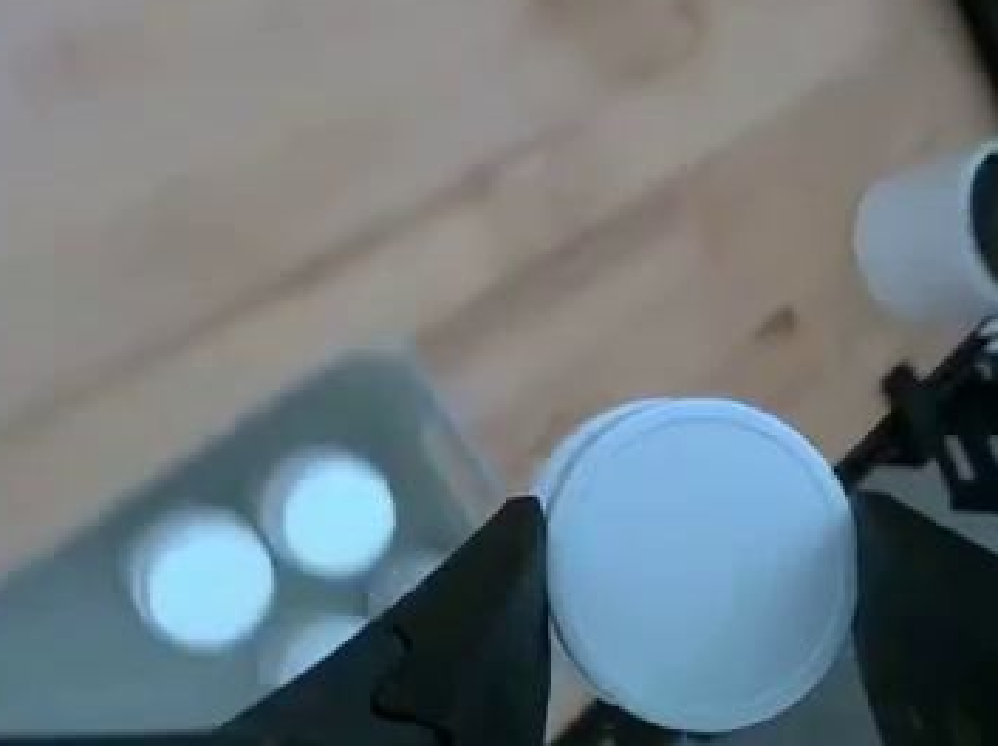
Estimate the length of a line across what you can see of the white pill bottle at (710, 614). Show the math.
True size ~ 3.5 cm
Endpoints: (677, 401), (728, 730)
Apparent size = sqrt((728 - 677)**2 + (730 - 401)**2) = 333 px
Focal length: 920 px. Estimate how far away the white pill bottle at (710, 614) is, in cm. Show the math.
Distance = focal length * true size / apparent size = 920 * 3.5 / 333 = 9.7 cm
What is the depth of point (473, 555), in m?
0.089
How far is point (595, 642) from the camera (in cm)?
9.7
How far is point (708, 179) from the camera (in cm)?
47.9
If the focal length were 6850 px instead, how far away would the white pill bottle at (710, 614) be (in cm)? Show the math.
Distance = focal length * true size / apparent size = 6850 * 3.5 / 333 = 72.0 cm
